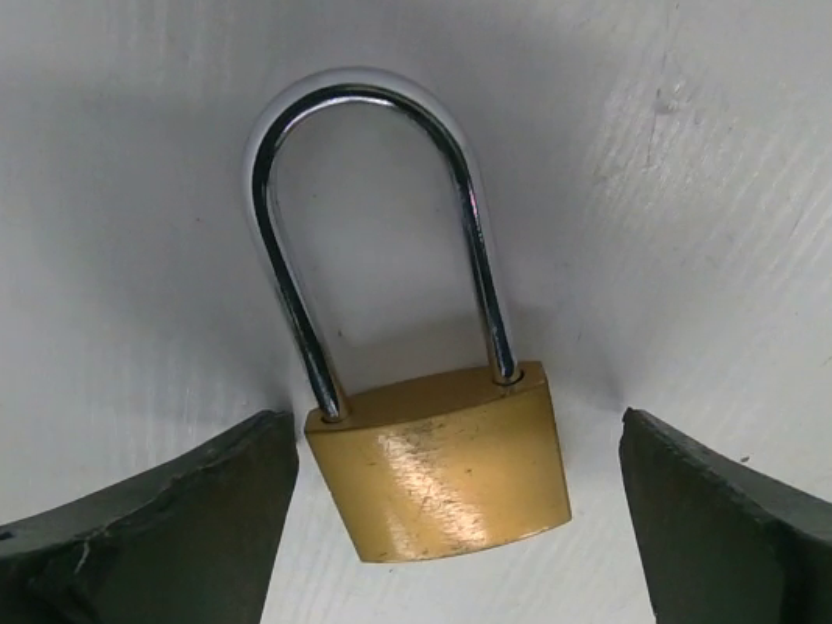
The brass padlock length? ~10.9 centimeters
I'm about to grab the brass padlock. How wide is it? ~4.5 centimeters
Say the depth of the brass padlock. ~13.8 centimeters
